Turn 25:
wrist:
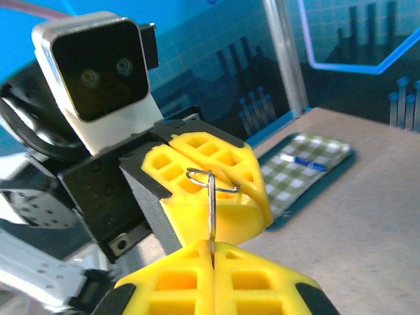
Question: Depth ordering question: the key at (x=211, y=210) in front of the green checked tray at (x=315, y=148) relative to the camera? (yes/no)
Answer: Yes.

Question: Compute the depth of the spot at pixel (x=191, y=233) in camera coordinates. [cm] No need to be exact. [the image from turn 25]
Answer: 10 cm.

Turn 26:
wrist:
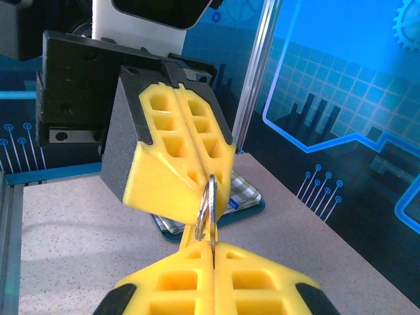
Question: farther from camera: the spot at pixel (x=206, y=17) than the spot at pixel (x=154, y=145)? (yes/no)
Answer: Yes.

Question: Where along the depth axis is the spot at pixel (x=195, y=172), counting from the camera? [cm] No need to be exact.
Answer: About 11 cm.

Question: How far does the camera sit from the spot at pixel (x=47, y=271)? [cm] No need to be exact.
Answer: Roughly 47 cm.

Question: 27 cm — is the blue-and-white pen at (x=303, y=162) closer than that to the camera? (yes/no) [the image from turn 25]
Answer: No.

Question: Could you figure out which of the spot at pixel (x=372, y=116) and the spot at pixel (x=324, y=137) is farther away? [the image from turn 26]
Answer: It would be the spot at pixel (x=324, y=137).

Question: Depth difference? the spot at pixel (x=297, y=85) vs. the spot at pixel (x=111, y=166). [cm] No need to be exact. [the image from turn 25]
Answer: 72 cm farther.

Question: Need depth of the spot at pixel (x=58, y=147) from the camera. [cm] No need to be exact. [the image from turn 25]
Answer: It's roughly 19 cm from the lens.

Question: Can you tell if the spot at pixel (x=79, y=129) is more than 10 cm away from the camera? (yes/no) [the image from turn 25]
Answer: Yes.

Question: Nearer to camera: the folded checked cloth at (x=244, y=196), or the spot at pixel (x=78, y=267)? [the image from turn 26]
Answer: The spot at pixel (x=78, y=267) is closer to the camera.

